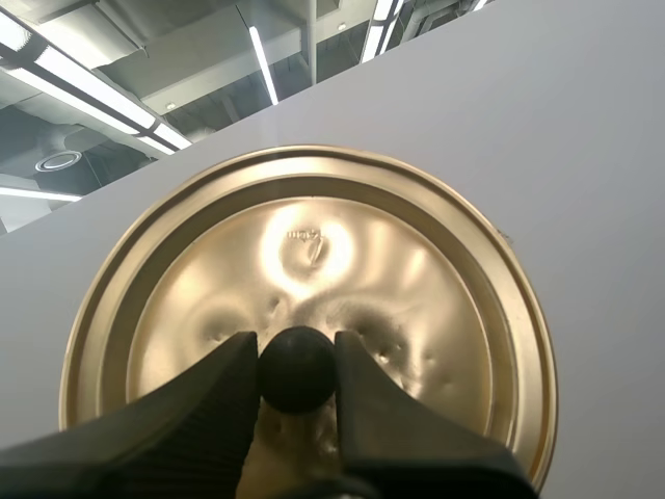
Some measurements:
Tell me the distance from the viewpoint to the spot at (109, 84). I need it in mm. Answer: Roughly 428 millimetres.
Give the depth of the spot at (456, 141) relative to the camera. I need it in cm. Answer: The spot at (456, 141) sits about 18.3 centimetres away.
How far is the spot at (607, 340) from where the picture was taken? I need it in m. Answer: The depth is 0.162 metres.
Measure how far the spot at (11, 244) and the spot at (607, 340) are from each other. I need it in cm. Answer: They're about 25.5 centimetres apart.
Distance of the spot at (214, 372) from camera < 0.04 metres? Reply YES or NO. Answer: NO.
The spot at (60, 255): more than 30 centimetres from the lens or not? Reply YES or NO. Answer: NO.
